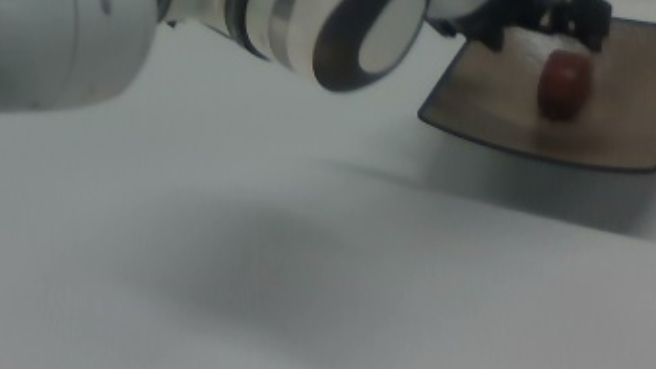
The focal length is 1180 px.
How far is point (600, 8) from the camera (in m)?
0.957
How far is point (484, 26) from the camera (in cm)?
93.3
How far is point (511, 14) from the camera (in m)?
0.930
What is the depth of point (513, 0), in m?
0.924
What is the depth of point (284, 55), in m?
0.839
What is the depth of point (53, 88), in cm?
66.2
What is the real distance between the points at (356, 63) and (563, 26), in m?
0.251
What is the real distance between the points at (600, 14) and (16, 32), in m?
0.539
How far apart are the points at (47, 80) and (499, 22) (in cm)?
42.8
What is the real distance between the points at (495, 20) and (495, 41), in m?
0.140
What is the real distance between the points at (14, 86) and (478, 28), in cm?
44.0
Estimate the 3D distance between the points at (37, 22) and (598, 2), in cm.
51.8
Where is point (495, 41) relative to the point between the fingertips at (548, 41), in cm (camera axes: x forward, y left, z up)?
2.1, 4.1, 0.0
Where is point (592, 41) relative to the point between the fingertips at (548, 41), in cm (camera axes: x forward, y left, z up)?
-4.8, -2.3, 0.1
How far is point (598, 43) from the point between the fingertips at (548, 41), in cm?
5.5
